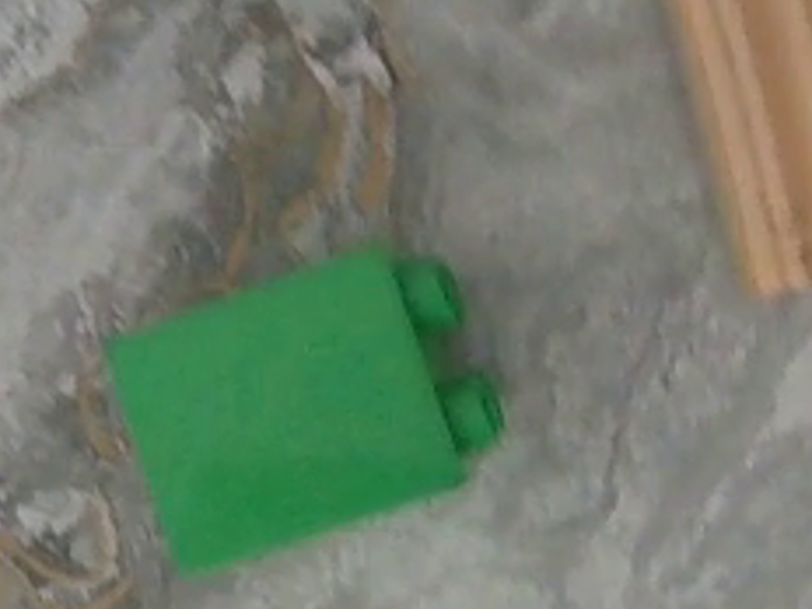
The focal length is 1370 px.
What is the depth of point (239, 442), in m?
0.168
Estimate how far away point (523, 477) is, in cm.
19.3
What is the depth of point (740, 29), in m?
0.174
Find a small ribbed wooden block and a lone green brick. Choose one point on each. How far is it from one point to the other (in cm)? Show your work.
Small ribbed wooden block: at (806, 36), depth ≈ 17.2 cm
Lone green brick: at (299, 397), depth ≈ 16.7 cm
Difference in the image plane ≈ 7.8 cm
Depth difference = 17.2 - 16.7 = 0.5 cm
Distance = √(difference in the image plane² + depth difference²) = √(7.8² + 0.5²) = 7.8 cm
